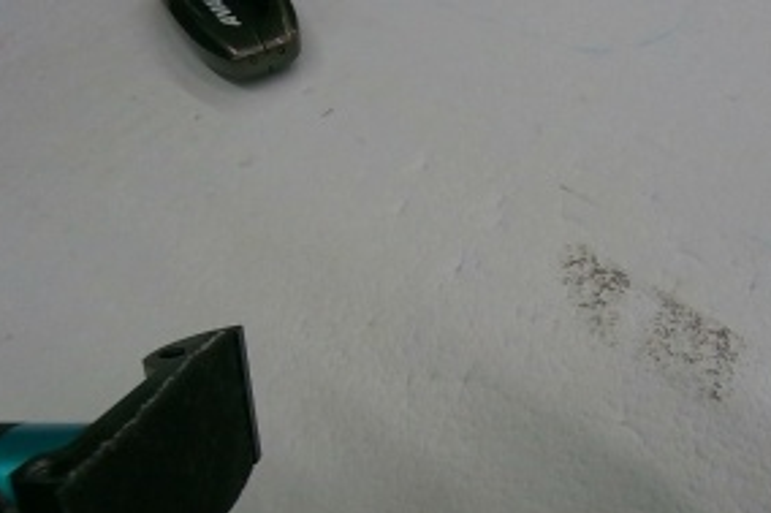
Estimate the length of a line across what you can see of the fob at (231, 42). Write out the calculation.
True size ≈ 3.6 cm
Edge pixels: (194, 42), (299, 42)
Size in the image = 299 - 194 = 105 px
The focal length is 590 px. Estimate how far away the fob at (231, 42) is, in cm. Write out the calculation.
Depth = focal length * true size / size in the image = 590 * 3.6 / 105 = 20.2 cm
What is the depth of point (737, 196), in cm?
17.2
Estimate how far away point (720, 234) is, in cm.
16.4
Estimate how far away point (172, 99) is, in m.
0.203
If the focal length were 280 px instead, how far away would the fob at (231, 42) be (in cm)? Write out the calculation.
Depth = focal length * true size / size in the image = 280 * 3.6 / 105 = 9.6 cm
